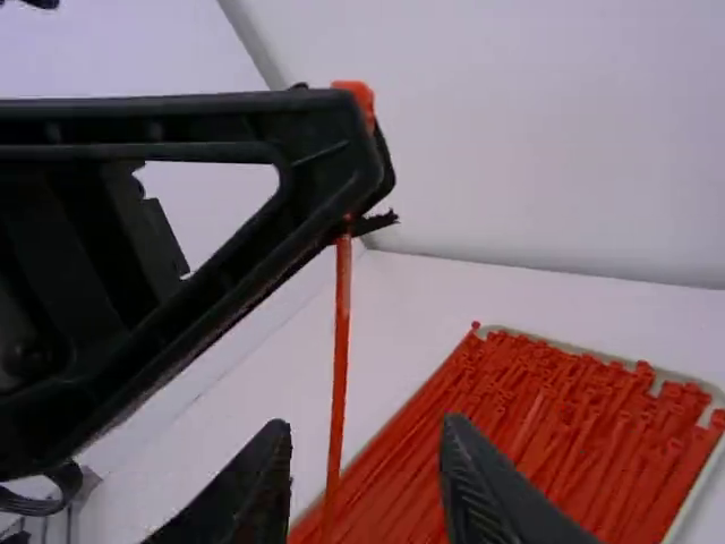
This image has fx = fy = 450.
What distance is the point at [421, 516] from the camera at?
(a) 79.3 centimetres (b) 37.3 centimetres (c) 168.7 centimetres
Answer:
b
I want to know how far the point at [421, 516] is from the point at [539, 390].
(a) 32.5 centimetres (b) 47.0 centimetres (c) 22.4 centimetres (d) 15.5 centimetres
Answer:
d
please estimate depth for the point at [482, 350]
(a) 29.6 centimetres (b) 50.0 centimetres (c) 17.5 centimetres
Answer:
b
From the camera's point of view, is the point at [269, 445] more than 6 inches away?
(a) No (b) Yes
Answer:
a
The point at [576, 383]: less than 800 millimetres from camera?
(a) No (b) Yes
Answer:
b
